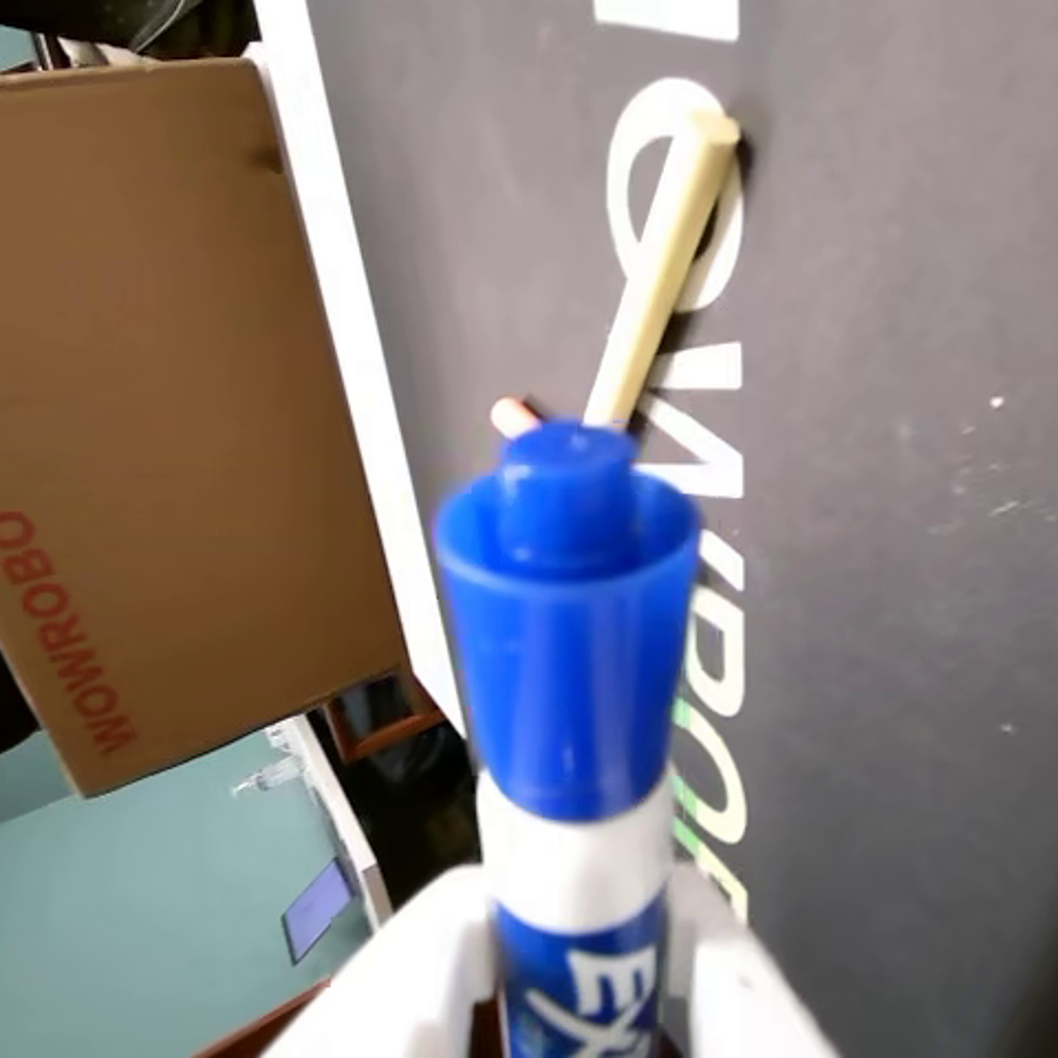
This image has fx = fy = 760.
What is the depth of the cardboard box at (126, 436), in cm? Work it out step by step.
Physical size: about 38.4 cm
Opposite edges: (38, 73), (204, 752)
Size in the image = sqrt((204 - 38)^2 + (752 - 73)^2) = 699 px
Distance = focal length * physical size / size in the image = 760 * 38.4 / 699 = 41.8 cm
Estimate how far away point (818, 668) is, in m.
0.143
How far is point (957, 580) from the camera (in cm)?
11.1
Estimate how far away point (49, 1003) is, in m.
1.853
